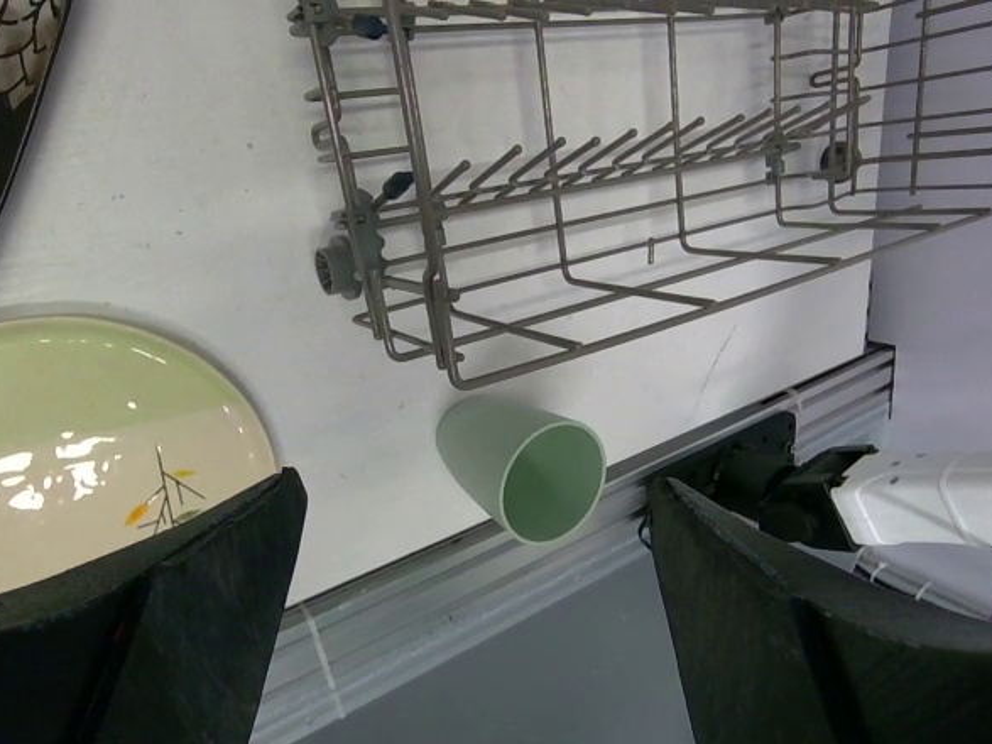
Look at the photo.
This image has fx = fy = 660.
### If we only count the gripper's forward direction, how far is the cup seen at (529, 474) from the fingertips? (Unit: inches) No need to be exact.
About 7 in

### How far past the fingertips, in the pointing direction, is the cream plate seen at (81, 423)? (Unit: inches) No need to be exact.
About 5 in

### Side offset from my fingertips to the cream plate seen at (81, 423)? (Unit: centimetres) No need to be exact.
Left: 21 cm

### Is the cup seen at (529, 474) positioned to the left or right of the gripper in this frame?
Right

